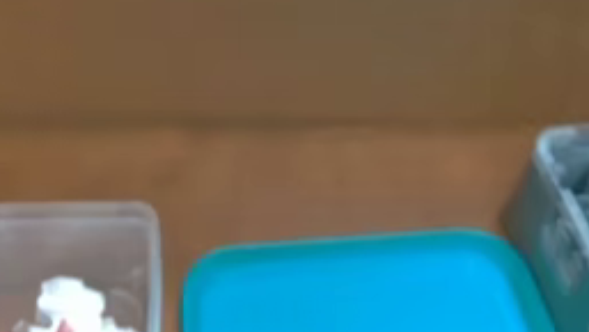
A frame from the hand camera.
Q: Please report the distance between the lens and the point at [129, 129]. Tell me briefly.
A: 80 centimetres from the camera.
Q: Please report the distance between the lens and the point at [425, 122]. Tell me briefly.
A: 82 centimetres from the camera.
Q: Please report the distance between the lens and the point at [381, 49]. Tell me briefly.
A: 75 centimetres from the camera.
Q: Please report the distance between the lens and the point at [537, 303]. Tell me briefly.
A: 66 centimetres from the camera.
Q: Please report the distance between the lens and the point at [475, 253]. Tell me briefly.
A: 70 centimetres from the camera.
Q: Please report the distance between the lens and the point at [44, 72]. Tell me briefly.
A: 76 centimetres from the camera.
